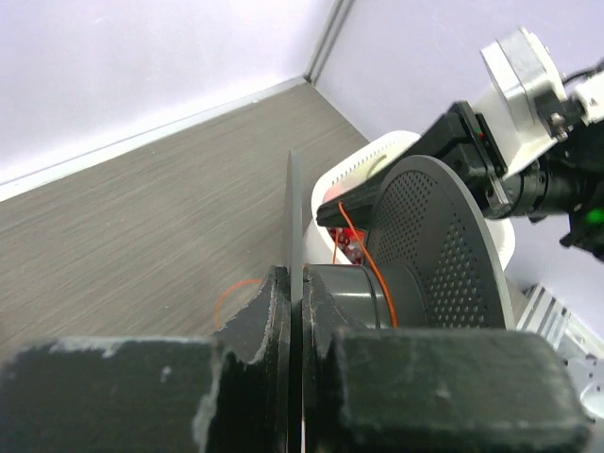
Tell me: the surface at (x=124, y=248) or the surface at (x=351, y=58), which is nearer the camera? The surface at (x=124, y=248).
Give the depth of the surface at (x=529, y=376) relative to the camera. Roughly 1.3 inches.
What's the depth to the surface at (x=335, y=158)? Roughly 31.6 inches.
the surface at (x=539, y=237) vs the surface at (x=401, y=192), which is further away The surface at (x=539, y=237).
how far away is the surface at (x=526, y=46) from the camera in this shot Roughly 7.6 inches.
Please determine how far apart the surface at (x=335, y=158) and the surface at (x=351, y=58) are. Roughly 9.9 inches.
